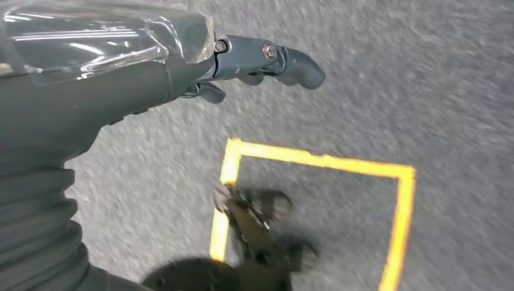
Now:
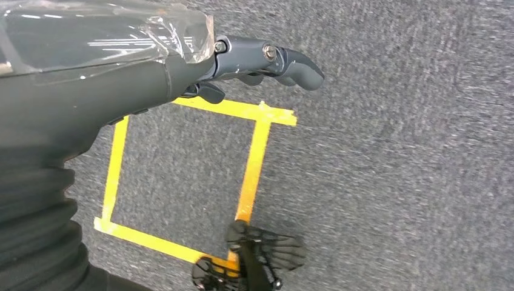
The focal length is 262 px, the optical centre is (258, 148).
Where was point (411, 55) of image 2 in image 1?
out of view
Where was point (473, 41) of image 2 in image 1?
out of view
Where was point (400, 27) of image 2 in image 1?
out of view
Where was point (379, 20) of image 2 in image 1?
out of view
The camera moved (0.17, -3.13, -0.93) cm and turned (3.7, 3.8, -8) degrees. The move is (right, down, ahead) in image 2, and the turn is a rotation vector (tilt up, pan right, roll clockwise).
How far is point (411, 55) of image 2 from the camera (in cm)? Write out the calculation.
In image 1: out of view, so can't triangulate
Depth ≈ 43.4 cm
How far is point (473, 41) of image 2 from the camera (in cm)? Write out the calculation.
In image 1: out of view, so can't triangulate
Depth ≈ 41.4 cm
